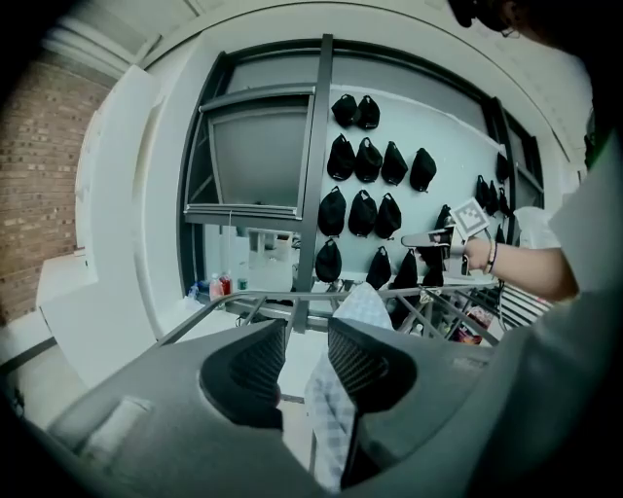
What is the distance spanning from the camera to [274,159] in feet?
3.029

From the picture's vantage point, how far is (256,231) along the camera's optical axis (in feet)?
3.364

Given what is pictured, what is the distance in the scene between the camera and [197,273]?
1.045 m

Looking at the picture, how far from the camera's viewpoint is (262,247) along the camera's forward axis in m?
1.043

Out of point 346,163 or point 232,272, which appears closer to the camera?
point 346,163

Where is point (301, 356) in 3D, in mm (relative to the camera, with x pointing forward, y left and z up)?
(715, 35, -633)

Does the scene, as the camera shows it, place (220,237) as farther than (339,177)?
Yes

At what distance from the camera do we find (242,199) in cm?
109.7

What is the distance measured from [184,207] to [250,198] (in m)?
0.495

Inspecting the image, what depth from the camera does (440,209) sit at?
0.749m

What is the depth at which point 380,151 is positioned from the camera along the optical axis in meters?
0.743

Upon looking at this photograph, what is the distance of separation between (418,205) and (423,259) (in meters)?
0.670

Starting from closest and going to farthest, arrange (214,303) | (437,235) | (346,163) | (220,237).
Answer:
(437,235)
(214,303)
(346,163)
(220,237)

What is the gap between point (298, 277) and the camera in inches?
31.47

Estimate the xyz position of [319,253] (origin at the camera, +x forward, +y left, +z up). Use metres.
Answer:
(0.822, -0.069, -0.047)

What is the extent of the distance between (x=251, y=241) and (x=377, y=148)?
1052 millimetres

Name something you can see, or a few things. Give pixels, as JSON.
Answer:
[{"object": "drying rack", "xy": [243, 297]}, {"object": "checked cloth", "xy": [336, 418]}]

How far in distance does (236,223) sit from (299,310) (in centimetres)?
66.2
